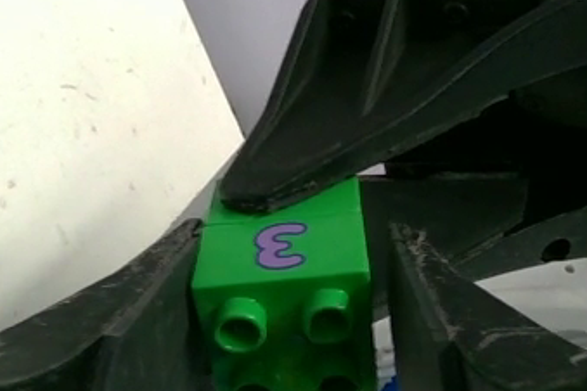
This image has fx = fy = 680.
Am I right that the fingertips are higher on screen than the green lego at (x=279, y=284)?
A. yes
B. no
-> A
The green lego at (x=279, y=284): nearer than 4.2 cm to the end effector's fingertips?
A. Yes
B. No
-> A
